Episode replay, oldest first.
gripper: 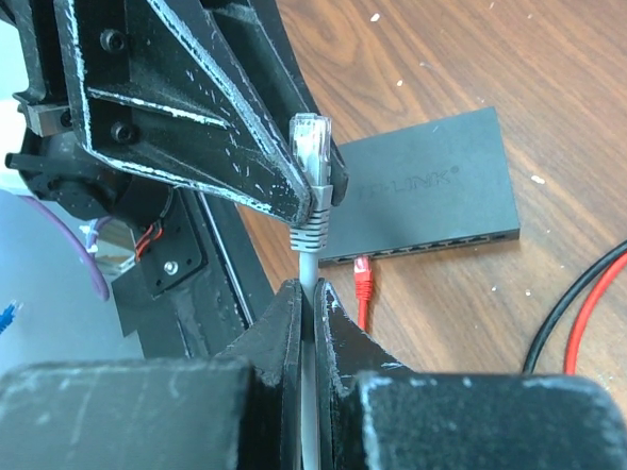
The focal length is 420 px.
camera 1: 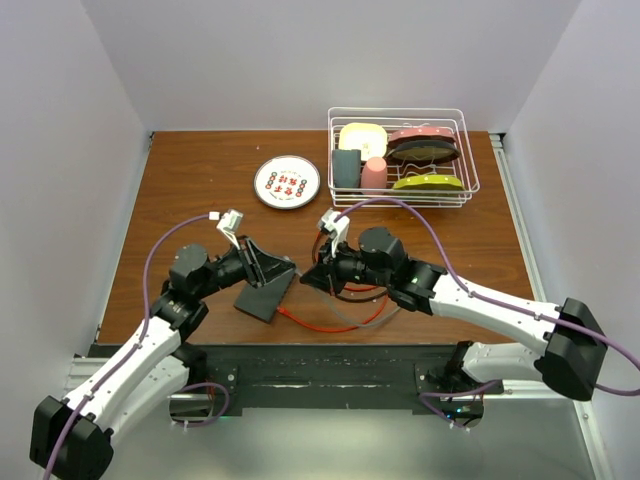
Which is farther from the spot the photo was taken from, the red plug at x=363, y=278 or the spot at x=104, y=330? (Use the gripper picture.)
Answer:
The spot at x=104, y=330
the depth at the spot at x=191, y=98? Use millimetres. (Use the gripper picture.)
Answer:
129 mm
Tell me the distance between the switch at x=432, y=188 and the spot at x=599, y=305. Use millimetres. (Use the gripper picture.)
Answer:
134 mm
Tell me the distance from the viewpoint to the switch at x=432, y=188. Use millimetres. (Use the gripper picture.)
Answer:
314 mm
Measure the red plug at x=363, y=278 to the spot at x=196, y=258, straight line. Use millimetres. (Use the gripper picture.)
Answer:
172 mm
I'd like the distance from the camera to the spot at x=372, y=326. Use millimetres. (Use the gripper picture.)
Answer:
327 mm
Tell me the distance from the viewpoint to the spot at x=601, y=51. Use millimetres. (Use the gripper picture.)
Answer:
319 mm
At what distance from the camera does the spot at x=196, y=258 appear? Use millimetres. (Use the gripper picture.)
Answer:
405 mm
